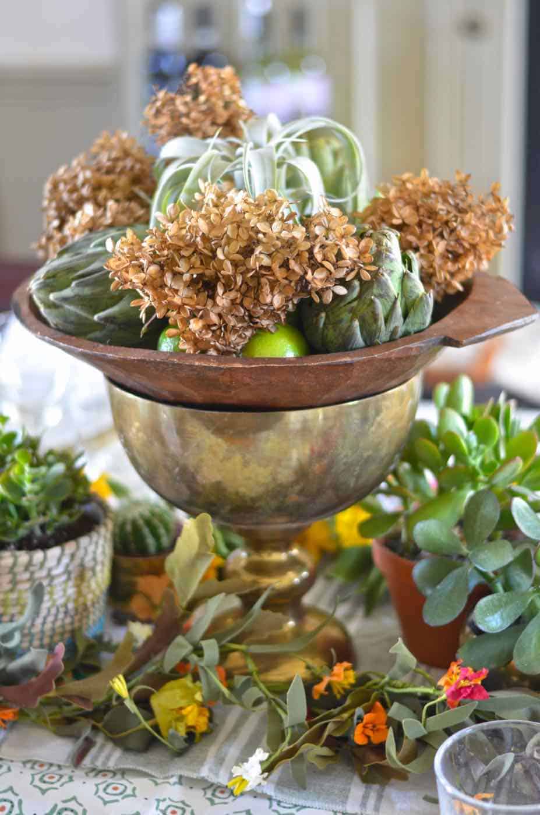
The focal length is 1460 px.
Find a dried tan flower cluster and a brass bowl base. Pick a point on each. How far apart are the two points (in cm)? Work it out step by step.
Dried tan flower cluster: at (236, 265), depth ~ 98.2 cm
Brass bowl base: at (299, 659), depth ~ 114.3 cm
Difference across the image ~ 29.7 cm
Depth difference = 114.3 - 98.2 = 16.1 cm
Straight-line distance = sqrt(difference across the image**2 + depth difference**2) = sqrt(29.7**2 + 16.1**2) = 33.8 cm
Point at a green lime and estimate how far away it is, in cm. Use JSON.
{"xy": [276, 343], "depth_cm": 102.4}
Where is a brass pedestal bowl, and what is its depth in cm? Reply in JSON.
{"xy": [270, 486], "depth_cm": 105.7}
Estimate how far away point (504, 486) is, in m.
1.132
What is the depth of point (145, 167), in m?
1.249
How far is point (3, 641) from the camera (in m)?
1.094
